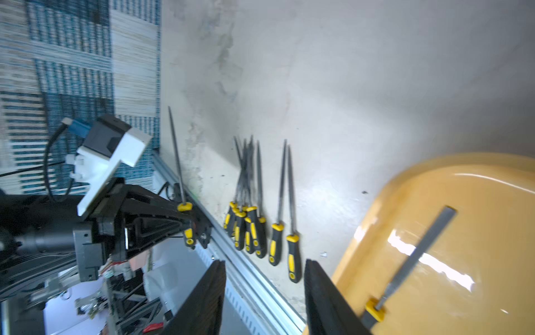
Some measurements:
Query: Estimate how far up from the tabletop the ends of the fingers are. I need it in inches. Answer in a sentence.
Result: The tips are 6 in up.
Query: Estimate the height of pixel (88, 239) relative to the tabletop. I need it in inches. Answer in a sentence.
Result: It's 8 in up.
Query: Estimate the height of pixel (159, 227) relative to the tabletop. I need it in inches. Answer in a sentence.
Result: It's 6 in up.
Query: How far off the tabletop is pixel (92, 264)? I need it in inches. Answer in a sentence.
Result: Its height is 8 in.
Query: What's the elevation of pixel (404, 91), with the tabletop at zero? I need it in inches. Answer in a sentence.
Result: It's 0 in up.
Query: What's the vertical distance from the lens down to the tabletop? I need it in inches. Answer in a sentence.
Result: It's 8 in up.
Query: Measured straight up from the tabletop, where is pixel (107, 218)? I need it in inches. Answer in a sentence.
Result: It's 7 in up.
